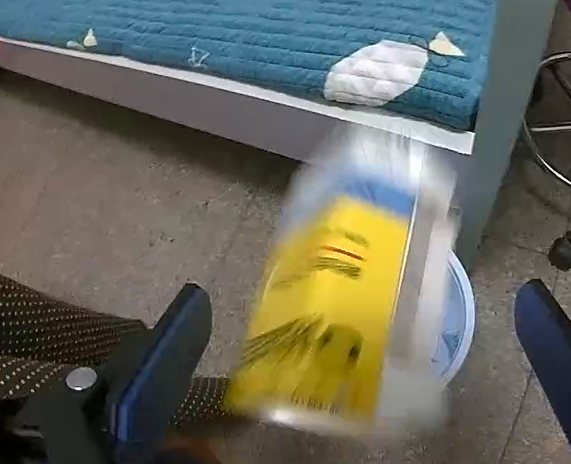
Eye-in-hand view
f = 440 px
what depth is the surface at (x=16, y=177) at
111.1 cm
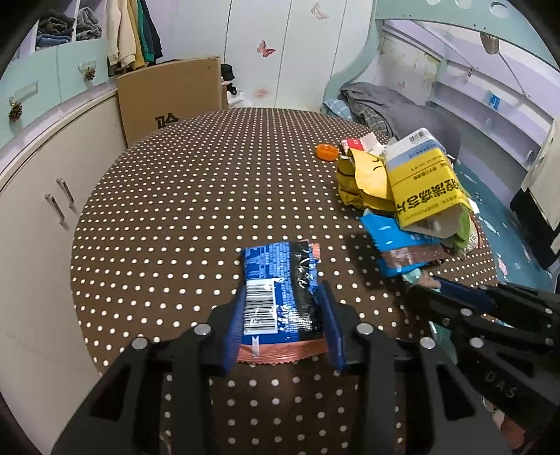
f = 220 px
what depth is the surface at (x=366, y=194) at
17.3 cm
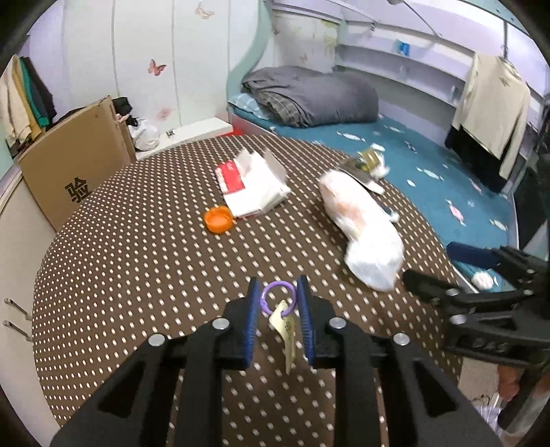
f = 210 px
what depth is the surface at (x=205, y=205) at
24.7 cm
